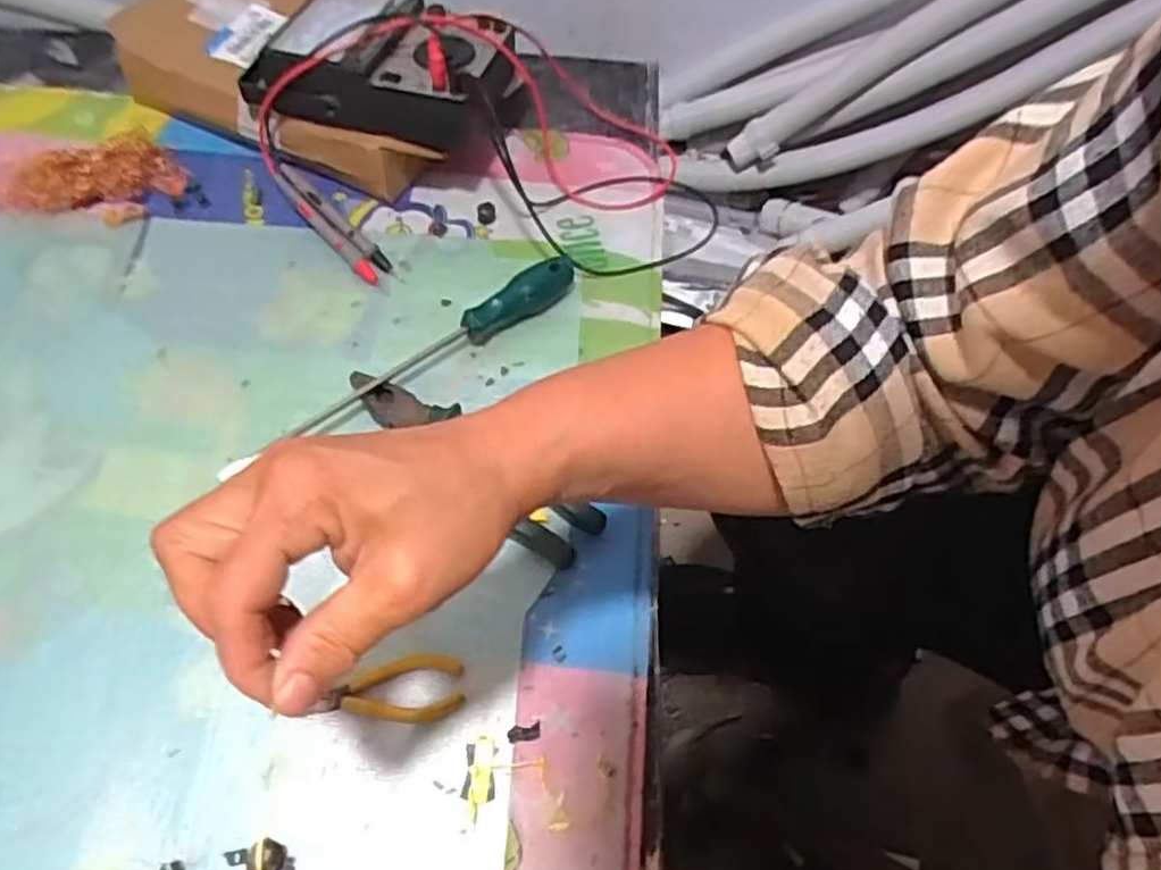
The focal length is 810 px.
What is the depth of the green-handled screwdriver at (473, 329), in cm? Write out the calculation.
Edge pixels: (224, 479), (561, 257)
Physical span across the line of sight ≈ 28.4 cm
Apparent span = √((561 − 224)² + (479 − 257)²) = 404 px
Depth = focal length × physical span / apparent span = 810 × 28.4 / 404 = 56.9 cm
